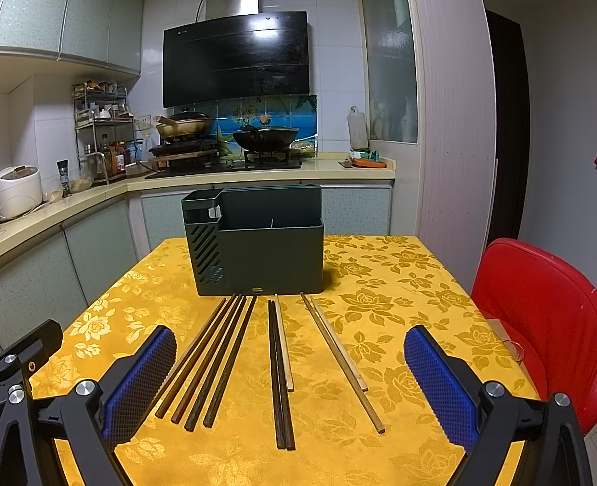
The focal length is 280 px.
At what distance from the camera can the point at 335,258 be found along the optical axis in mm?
569

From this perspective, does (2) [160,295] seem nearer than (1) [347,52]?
Yes

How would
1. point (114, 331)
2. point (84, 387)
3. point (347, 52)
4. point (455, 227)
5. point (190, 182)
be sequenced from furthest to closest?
point (347, 52)
point (190, 182)
point (455, 227)
point (114, 331)
point (84, 387)

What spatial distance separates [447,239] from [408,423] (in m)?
0.83

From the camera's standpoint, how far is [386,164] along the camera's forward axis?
116.2 cm

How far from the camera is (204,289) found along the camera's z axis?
44.3cm

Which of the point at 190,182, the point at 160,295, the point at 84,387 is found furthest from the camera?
the point at 190,182

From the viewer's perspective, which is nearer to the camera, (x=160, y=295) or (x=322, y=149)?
(x=160, y=295)

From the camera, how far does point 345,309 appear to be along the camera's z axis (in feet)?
1.34

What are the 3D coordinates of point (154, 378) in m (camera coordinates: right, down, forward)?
(-0.051, 0.048, 0.083)

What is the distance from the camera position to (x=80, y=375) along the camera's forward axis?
0.818ft

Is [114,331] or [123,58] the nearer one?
[114,331]

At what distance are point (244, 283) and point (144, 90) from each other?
1688 millimetres

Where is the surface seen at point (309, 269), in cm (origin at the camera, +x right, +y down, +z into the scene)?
(1.7, 4.1, 43.5)

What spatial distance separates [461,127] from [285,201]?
727 millimetres

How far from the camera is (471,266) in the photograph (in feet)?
3.10

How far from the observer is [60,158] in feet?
3.27

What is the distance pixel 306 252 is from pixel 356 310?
114mm

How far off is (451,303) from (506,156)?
5.760 ft

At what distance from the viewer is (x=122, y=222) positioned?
1.10 m

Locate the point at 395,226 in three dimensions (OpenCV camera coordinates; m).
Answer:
(0.396, -0.070, 1.109)

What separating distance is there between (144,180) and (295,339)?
1.14 meters

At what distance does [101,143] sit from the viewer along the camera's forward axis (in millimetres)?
1203
